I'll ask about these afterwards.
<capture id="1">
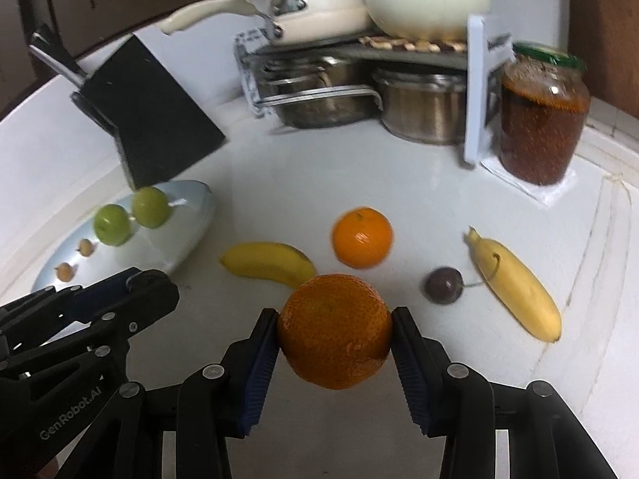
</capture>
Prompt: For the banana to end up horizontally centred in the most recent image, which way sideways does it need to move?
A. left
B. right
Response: A

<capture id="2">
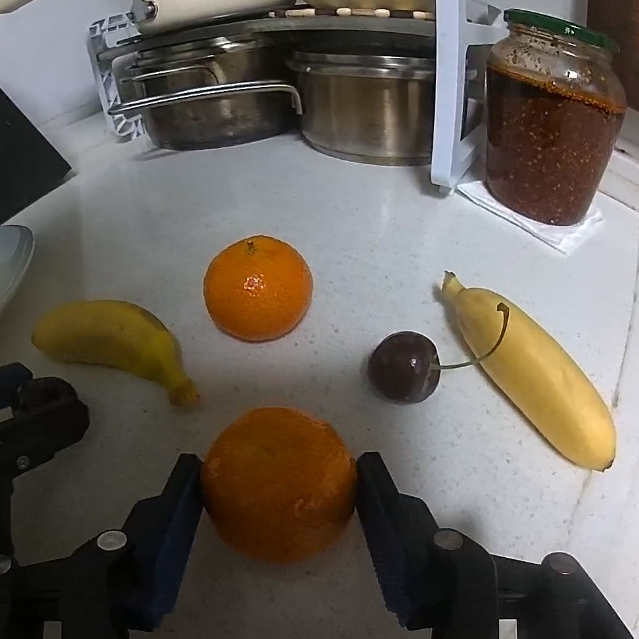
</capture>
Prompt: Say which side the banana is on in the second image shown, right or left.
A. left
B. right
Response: B

